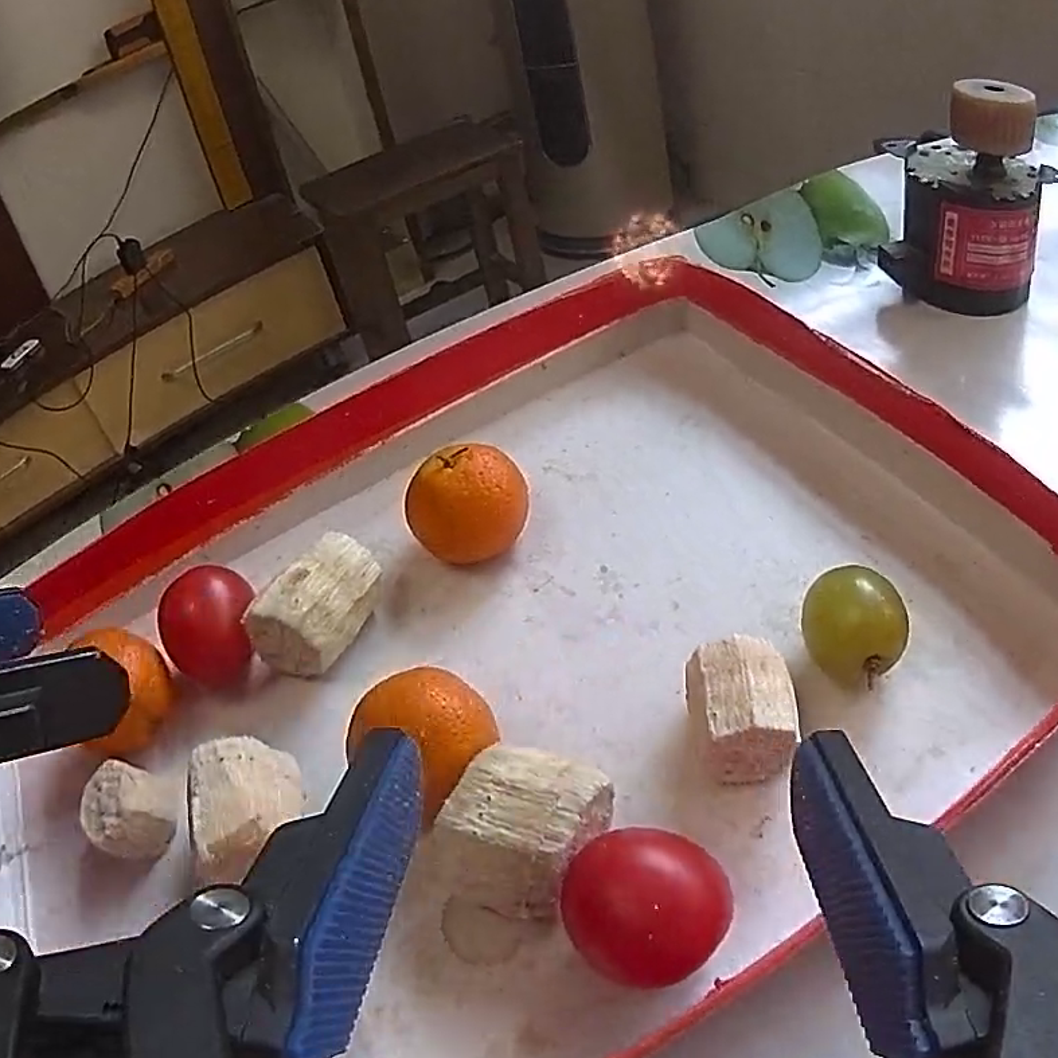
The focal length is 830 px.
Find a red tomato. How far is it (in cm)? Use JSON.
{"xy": [645, 906], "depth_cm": 13.9}
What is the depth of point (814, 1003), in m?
0.14
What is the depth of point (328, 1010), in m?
0.07
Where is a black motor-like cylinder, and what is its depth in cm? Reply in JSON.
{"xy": [968, 241], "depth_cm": 28.2}
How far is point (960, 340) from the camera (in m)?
0.29
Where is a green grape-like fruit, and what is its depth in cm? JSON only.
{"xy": [854, 624], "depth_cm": 18.2}
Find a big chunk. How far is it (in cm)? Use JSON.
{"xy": [527, 826], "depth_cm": 14.9}
